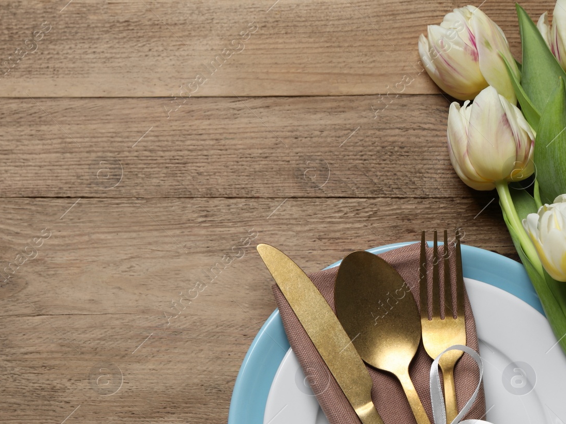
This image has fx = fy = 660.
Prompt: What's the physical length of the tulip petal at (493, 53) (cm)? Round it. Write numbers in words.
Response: six centimetres

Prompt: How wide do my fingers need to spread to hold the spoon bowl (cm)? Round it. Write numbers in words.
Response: four centimetres

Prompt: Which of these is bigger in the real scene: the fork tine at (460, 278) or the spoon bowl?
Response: the spoon bowl

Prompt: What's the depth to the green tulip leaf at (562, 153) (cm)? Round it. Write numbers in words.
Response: thirty-four centimetres

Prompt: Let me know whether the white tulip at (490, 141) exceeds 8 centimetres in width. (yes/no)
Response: no

